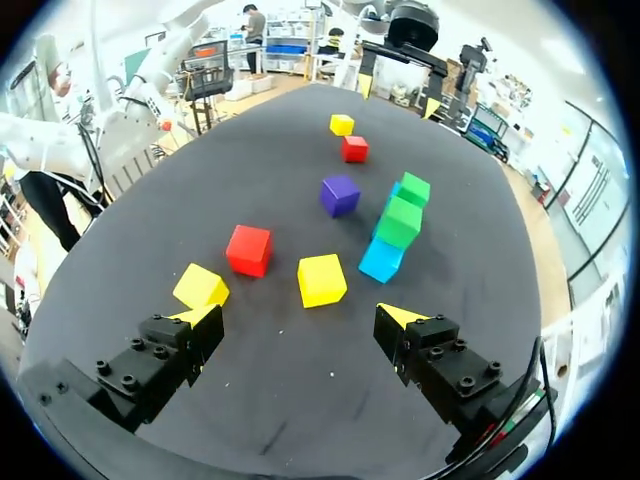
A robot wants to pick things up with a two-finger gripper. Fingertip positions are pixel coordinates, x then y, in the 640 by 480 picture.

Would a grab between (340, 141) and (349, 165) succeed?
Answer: Yes

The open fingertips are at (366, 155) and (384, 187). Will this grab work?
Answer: No

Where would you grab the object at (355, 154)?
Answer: [[336, 152], [368, 154]]

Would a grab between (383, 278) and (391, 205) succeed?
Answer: Yes

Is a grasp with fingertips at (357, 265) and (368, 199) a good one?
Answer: No

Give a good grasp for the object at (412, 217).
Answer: [[363, 228], [414, 254]]

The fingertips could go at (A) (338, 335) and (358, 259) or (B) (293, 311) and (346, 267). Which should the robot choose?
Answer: B

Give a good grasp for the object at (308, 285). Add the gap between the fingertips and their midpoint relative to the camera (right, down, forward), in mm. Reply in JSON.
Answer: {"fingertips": [[287, 291], [348, 281]], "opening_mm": 53, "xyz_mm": [10, 44, 171]}

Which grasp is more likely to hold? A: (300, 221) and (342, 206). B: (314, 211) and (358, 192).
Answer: B

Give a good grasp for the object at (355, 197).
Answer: [[316, 184], [346, 224]]

